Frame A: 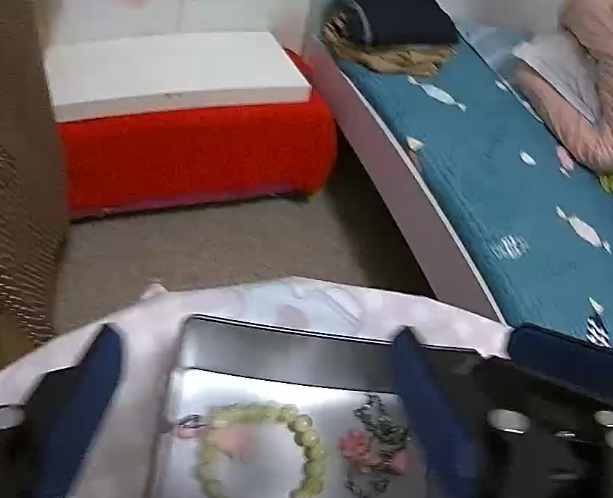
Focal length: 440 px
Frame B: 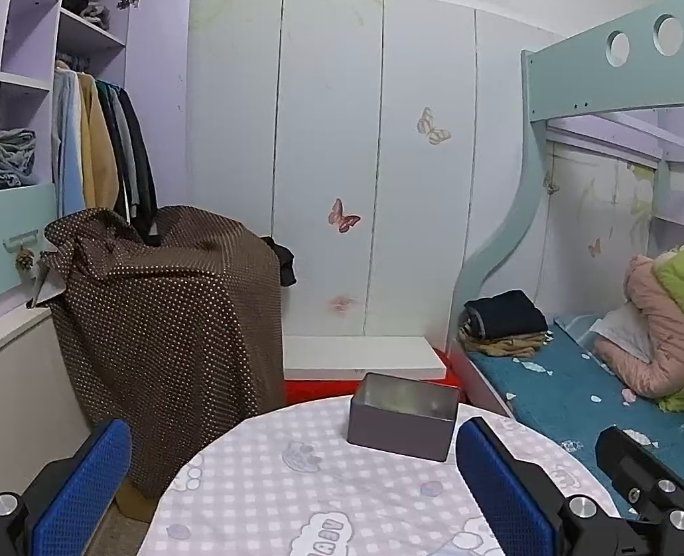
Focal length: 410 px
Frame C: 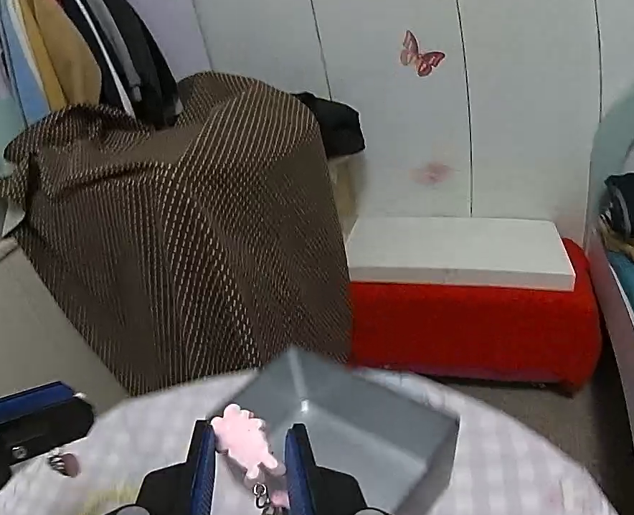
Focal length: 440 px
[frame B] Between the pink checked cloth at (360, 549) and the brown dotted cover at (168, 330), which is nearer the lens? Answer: The pink checked cloth.
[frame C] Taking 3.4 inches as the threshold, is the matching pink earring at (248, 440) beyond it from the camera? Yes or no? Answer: Yes.
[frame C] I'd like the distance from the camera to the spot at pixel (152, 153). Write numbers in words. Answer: Twenty-seven inches.
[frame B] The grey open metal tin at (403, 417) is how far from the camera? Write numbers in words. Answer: Twenty inches.
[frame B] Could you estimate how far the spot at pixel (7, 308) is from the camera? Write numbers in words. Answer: Twenty-eight inches.
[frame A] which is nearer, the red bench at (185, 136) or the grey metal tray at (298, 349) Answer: The grey metal tray.
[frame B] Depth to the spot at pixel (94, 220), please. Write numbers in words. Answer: Thirty-eight inches.
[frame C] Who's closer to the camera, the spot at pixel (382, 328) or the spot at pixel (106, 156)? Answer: The spot at pixel (106, 156).
